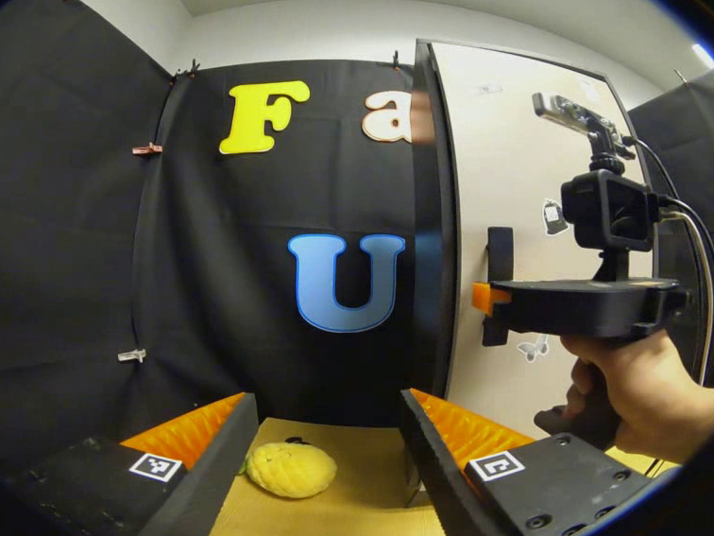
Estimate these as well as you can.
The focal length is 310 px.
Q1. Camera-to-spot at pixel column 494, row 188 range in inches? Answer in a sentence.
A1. I'd say 12.8 in.

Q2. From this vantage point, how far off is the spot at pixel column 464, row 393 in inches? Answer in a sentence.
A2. The camera is 13.0 in from the spot at pixel column 464, row 393.

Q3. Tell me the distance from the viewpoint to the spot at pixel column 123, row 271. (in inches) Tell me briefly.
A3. Close to 22.6 in.

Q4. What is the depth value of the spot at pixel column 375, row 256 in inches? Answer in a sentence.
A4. I'd estimate 32.5 in.

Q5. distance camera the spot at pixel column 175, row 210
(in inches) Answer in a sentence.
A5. I'd say 27.6 in.

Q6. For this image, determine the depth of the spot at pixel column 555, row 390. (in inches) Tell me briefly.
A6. About 12.4 in.

